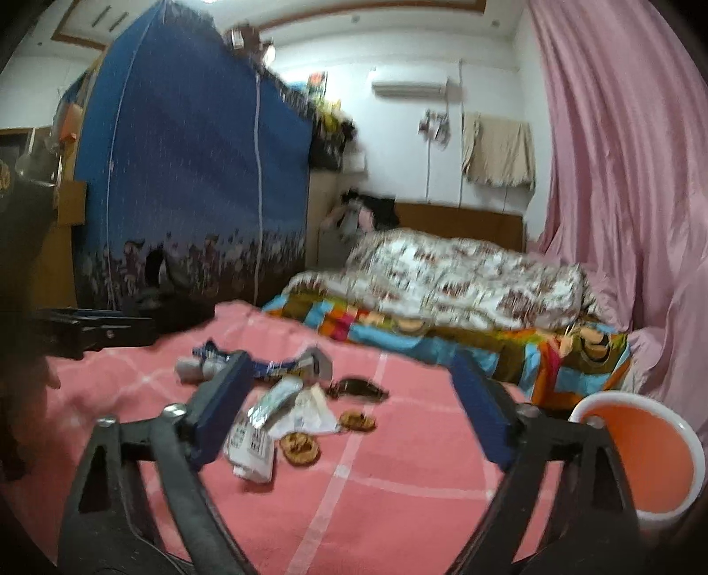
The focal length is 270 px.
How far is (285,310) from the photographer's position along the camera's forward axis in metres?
0.703

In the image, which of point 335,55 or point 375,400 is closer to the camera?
point 375,400

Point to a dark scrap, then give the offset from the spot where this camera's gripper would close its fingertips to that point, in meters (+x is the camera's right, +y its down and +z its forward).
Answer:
(358,387), offset (0.009, 0.065, 0.115)

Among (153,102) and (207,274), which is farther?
(207,274)

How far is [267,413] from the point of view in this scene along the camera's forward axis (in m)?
0.191

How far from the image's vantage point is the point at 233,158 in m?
1.078

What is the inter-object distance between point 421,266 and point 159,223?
3.629 ft

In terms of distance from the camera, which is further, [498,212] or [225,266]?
[498,212]

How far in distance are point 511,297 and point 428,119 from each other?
234.3 centimetres

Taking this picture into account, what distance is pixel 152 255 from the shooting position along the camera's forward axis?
358mm

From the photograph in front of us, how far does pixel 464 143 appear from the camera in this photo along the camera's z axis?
2.201 meters

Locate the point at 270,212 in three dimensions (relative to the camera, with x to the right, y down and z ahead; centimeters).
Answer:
(-43.2, -38.4, 143.5)

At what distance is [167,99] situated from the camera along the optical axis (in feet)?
2.154

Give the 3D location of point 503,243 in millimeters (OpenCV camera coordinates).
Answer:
(1468, -357, 2264)

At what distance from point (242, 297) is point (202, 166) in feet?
2.142

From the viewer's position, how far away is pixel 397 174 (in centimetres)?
254.3

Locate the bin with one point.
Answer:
(690,437)

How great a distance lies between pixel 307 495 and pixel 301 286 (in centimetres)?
76.3

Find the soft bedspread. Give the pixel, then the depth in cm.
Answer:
(398, 486), 13.7 cm

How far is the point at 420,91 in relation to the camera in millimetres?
2246
